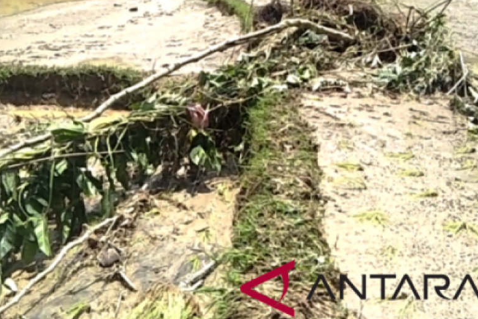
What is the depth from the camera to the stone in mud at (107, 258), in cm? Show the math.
Edges: (97, 257), (121, 257)
True span across the view ≈ 14.5 cm
Apparent span = 121 − 97 = 24 px
Focal length ≈ 640 px
Depth = focal length × true span ÷ apparent span = 640 × 14.5 ÷ 24 = 386.7 cm
